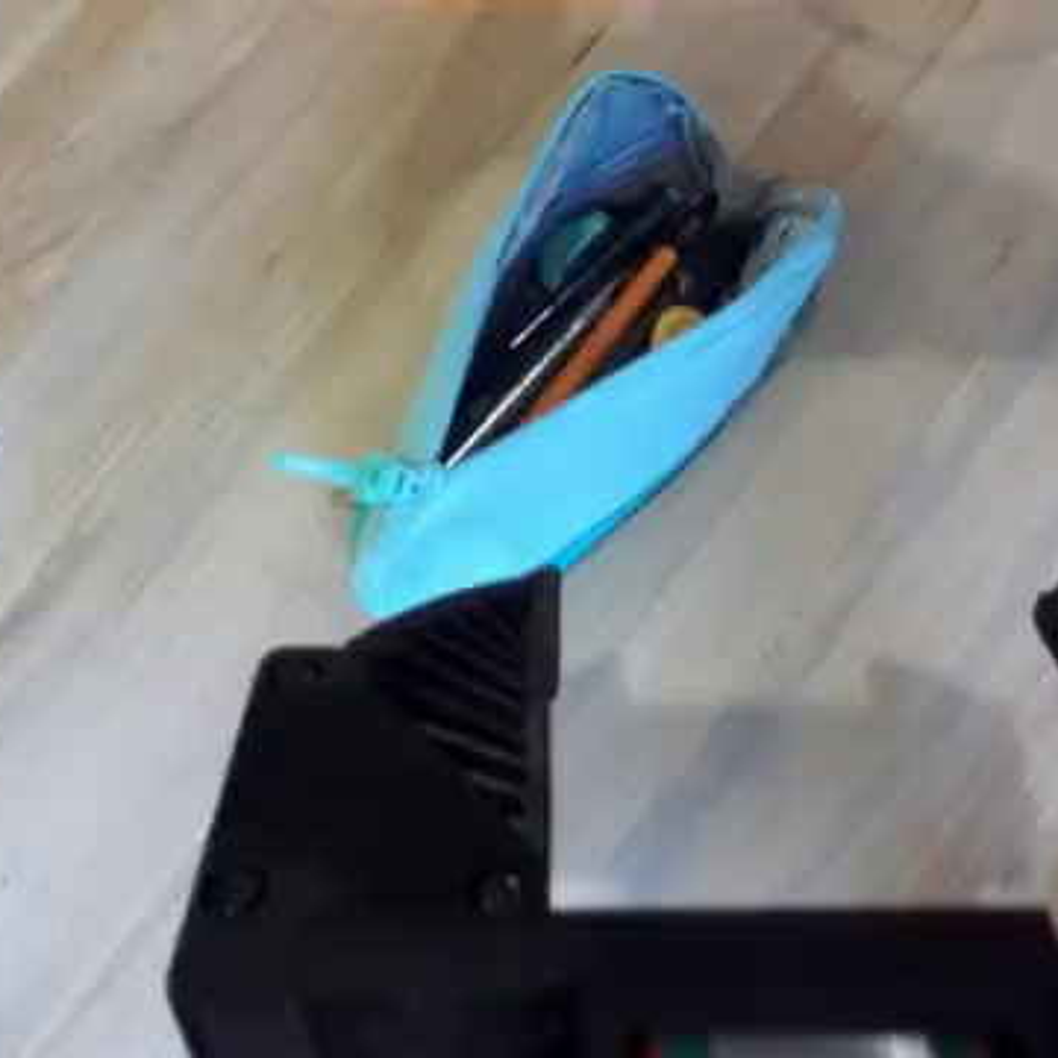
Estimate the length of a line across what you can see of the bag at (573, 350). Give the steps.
Physical size ≈ 23.2 cm
Opposite edges: (364, 607), (727, 163)
Size in pixels = √((727 − 364)² + (607 − 163)²) = 574 px
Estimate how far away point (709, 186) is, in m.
0.442
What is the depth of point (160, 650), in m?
0.460
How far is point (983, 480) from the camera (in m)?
0.441
